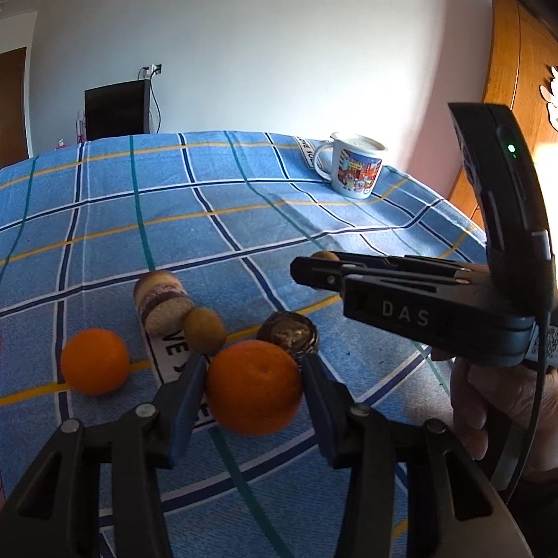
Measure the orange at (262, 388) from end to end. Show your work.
Actual size ≈ 4.1 cm
Opposite edges: (206, 380), (301, 395)
Size in the image = √((301 − 206)² + (395 − 380)²) = 96 px
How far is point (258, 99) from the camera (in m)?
1.005
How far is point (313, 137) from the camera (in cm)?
101.2
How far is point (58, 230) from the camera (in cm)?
22.2
